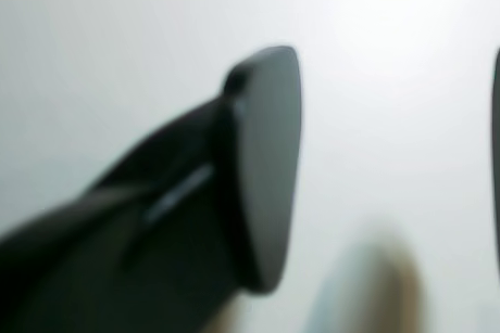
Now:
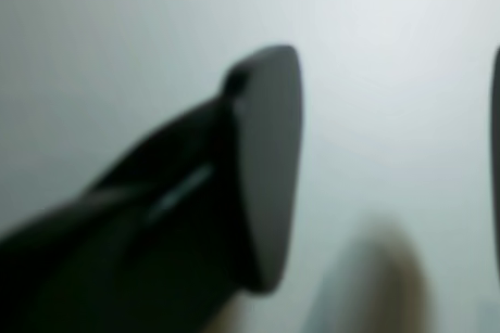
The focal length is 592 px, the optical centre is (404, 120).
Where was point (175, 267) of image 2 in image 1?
on the gripper
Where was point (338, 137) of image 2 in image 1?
[338, 134]
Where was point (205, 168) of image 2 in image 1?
on the gripper
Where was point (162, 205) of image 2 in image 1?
on the gripper
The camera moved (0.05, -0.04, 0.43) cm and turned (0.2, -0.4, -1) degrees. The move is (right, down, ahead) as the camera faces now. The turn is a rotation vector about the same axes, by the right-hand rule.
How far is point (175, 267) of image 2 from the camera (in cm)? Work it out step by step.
In image 1: it moves with the camera, so can't triangulate
Depth by eye ≈ 7.5 cm
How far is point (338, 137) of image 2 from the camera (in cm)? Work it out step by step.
In image 1: (338, 134)
Lens distortion: small
Without the rotation = (338, 134) rotated by (-0.2, 0.4, 1) degrees = (342, 135)
Shift in x = 342 − 338 = 4 px, too small to triangulate
Depth by eye ≈ 15.9 cm
